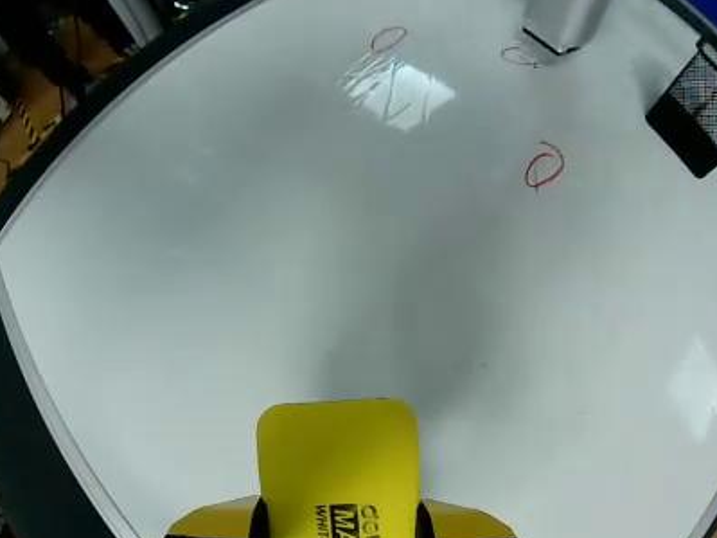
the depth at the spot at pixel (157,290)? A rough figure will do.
0.21 meters.

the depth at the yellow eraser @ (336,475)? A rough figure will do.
0.09 meters.

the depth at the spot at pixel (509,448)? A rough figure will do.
0.17 meters.

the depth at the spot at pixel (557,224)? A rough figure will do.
0.21 meters.

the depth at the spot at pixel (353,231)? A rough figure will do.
0.21 meters.

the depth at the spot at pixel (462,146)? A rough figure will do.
0.23 meters.

